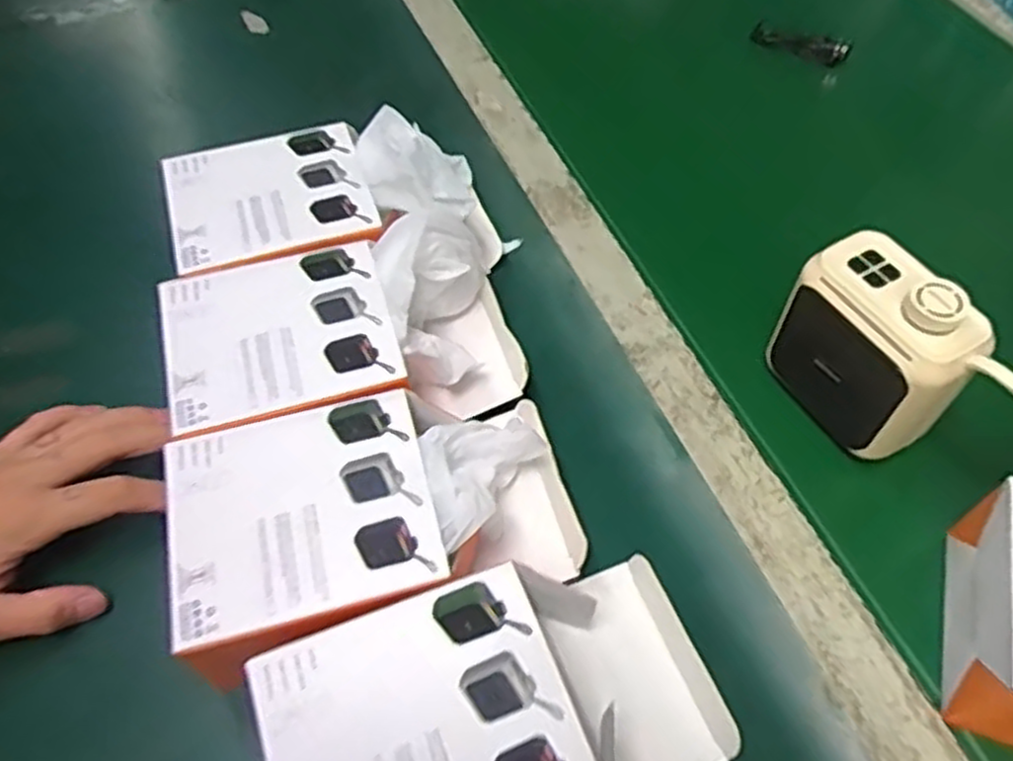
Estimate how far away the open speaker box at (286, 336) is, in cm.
40.9
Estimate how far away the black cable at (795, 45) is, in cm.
62.0
